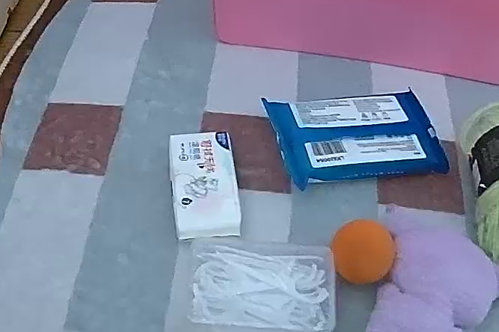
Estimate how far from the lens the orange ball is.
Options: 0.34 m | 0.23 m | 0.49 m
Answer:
0.34 m
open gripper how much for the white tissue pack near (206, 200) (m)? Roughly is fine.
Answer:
0.04 m
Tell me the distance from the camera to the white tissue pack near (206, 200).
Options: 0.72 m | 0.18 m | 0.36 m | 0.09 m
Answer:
0.36 m
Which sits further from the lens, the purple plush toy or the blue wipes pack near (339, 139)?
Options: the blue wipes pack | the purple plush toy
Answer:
the blue wipes pack
